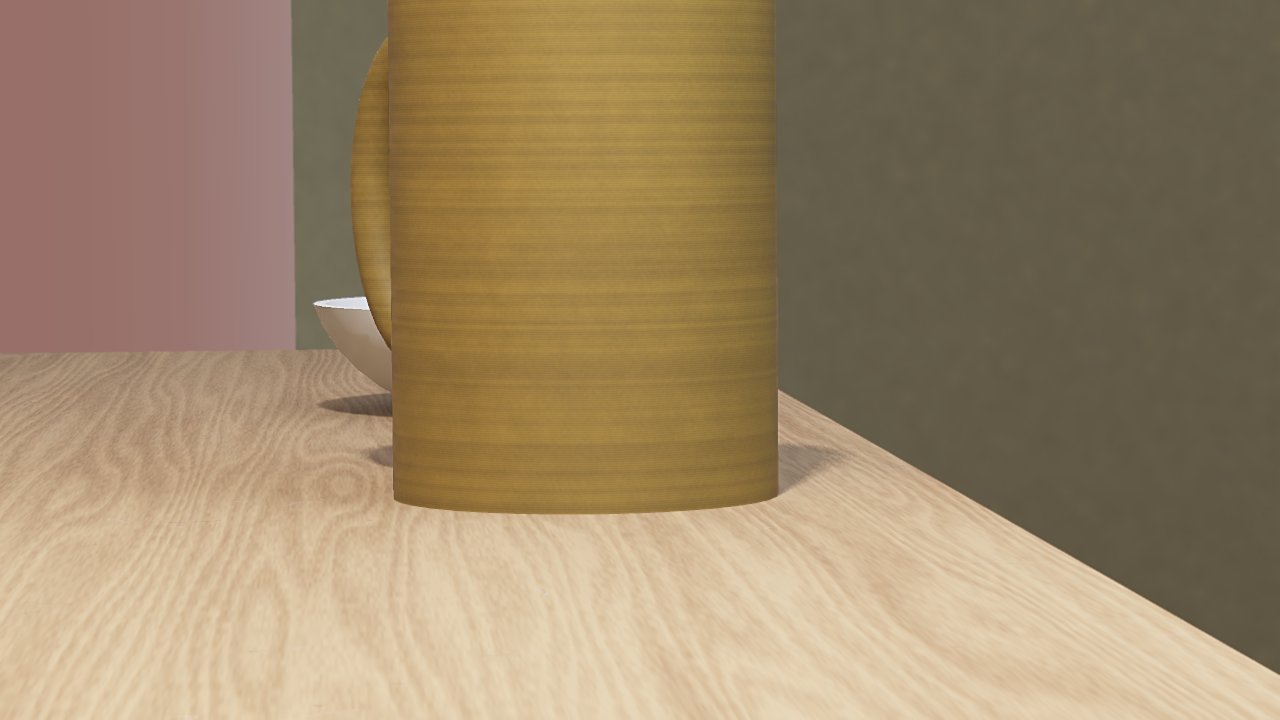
Along the viewing direction, how far away is point 751,283? 72.5cm
Find the depth of point 785,149. 520.7cm
I want to know how far the mug at pixel 574,252 is from the camera. 70.7cm
What is the direct line distance between the mug at pixel 574,252 and point 785,149? 451.3cm
Is point 791,453 or is point 1012,487 the farther one from the camera? point 1012,487
